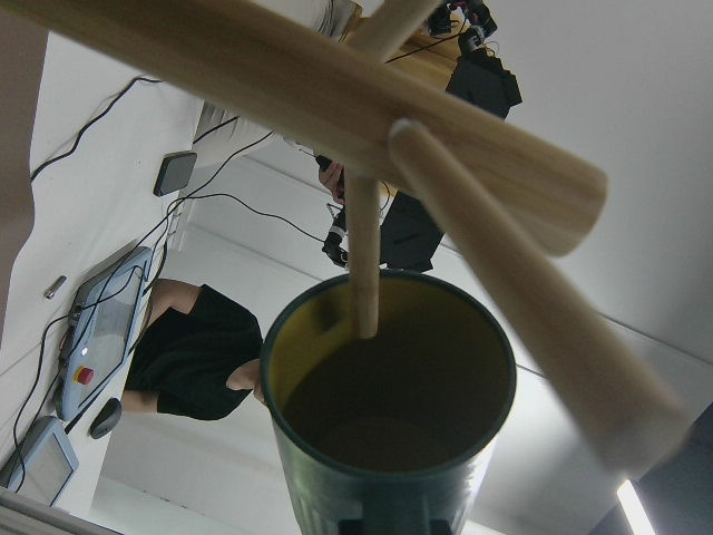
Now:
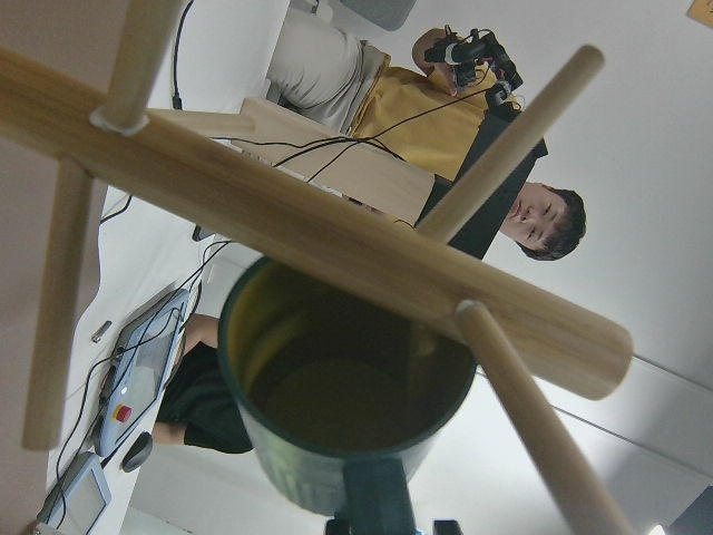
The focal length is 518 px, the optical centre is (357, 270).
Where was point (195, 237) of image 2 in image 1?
[157, 192]
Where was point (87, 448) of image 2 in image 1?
[48, 412]
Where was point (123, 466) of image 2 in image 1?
[90, 432]
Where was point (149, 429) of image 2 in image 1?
[118, 395]
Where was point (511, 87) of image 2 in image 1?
[485, 32]
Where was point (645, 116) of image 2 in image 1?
[620, 76]
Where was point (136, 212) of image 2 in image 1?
[87, 156]
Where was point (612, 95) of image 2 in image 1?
[587, 54]
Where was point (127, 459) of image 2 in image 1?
[95, 426]
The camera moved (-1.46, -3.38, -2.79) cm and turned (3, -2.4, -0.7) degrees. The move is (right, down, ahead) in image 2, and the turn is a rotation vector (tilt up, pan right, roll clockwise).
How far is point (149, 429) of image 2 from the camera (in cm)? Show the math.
Match in image 1: (118, 395)
Lens distortion: small
With the camera's turn undone = (118, 395) rotated by (-3, 2.4, 0.7) degrees = (139, 419)
Shift in x = 139 − 149 = -10 px
Pixels from centre = 139 − 357 = -218 px
Depth = (focal length × move right − pixels from centre × move ahead) / shift = (518 × (-1.46) − (-218) × (-2.79)) / (-10) = (-756.28 − 608.22) / (-10) = -1364.5 / (-10) = 136.4 cm
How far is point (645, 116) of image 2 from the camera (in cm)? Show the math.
Match in image 1: (620, 76)
Lens distortion: small
With the camera's turn undone = (620, 76) rotated by (-3, 2.4, 0.7) degrees = (645, 106)
Shift in y = 106 − 116 = -10 px
Pixels from centre = 106 − 270 = -164 px
Depth = (focal length × move down − pixels from centre × move ahead) / shift = (518 × (-3.38) − (-164) × (-2.79)) / (-10) = (-1750.84 − 457.56) / (-10) = -2208.4 / (-10) = 220.8 cm
